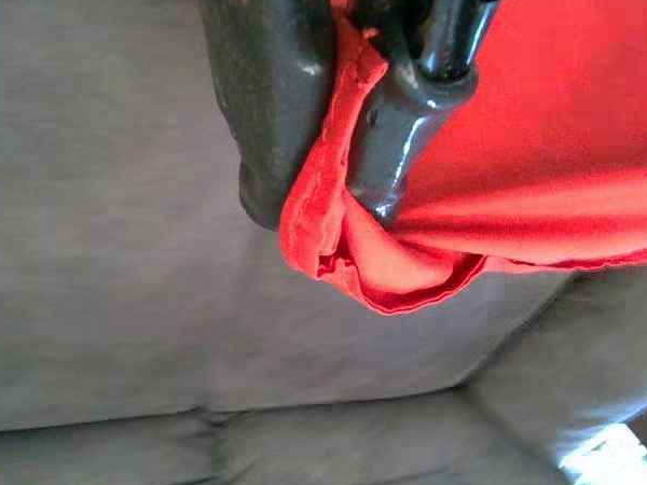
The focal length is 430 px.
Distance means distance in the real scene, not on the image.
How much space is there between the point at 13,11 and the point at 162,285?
248 mm

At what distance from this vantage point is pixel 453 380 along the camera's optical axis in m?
0.828

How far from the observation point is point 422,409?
80.7cm

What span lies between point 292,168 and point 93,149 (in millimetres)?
322

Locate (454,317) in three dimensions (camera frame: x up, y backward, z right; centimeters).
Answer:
(-10.5, -59.5, 18.2)

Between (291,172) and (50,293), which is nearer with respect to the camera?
(291,172)

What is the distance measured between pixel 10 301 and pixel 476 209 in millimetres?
431

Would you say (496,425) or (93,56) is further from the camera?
(496,425)

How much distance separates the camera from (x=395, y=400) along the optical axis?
79.7 cm

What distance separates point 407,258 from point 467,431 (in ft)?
2.823

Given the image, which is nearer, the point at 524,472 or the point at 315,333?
the point at 315,333

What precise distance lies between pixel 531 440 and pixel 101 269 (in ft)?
2.778

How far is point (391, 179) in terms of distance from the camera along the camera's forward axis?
64 mm

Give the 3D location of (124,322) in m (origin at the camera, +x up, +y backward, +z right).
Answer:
(-0.085, -0.443, -0.209)

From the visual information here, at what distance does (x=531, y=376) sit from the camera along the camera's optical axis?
0.780 m

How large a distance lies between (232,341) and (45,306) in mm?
209

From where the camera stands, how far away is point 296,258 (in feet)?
0.255

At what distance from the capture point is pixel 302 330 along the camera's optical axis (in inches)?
20.83

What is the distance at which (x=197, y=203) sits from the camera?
0.385 metres

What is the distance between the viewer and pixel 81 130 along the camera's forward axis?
31.9 centimetres

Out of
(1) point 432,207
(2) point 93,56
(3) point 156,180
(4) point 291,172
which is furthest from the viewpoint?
(3) point 156,180

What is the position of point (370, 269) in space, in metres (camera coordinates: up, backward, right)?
(-0.005, -0.079, 0.009)

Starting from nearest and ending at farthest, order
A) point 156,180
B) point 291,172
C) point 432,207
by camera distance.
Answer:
point 291,172
point 432,207
point 156,180
